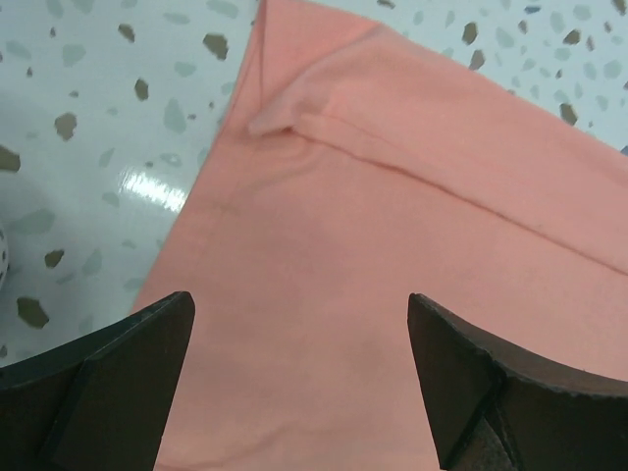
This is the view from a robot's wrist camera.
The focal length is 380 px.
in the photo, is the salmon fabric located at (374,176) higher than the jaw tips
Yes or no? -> Yes.
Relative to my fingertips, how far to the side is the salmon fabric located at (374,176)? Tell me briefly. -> 4.9 cm right, roughly.
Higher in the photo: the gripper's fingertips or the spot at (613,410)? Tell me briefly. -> The gripper's fingertips are higher in the photo.
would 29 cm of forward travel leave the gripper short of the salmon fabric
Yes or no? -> No.
